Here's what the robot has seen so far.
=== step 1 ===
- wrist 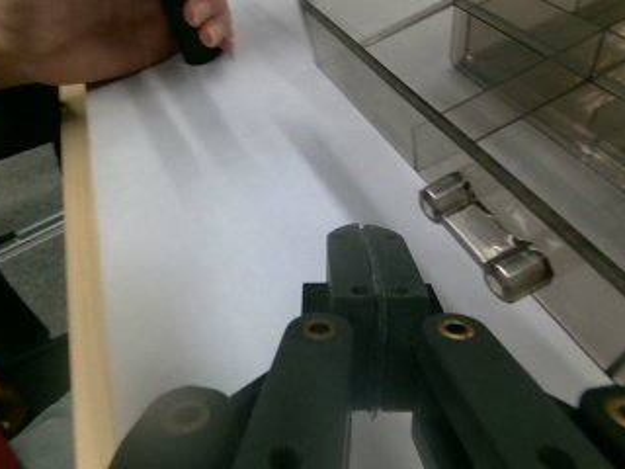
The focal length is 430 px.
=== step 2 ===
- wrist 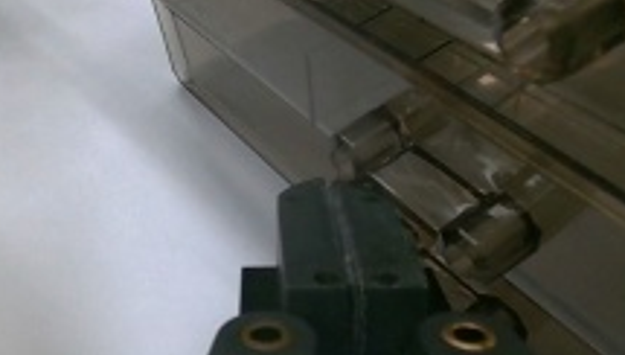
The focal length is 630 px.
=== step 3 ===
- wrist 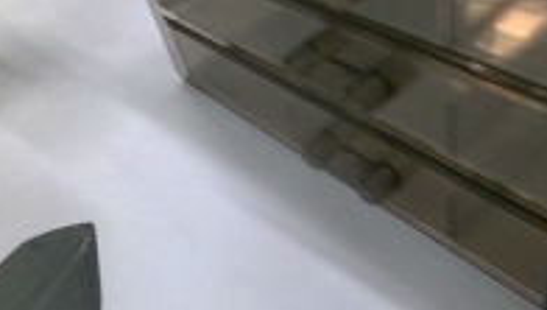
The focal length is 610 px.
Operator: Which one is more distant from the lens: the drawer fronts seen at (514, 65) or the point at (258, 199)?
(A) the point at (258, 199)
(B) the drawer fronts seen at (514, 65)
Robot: (A)
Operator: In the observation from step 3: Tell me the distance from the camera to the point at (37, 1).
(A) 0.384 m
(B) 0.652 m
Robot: (A)
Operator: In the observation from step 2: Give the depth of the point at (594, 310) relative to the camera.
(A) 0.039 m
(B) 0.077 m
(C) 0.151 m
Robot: (B)
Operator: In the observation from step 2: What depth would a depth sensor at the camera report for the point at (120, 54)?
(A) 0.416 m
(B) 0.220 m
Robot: (B)
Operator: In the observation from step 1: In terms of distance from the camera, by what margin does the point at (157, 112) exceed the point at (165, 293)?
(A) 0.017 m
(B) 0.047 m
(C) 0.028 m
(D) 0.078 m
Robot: (D)
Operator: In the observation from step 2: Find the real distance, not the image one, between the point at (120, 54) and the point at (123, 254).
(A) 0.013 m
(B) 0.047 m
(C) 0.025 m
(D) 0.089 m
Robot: (D)
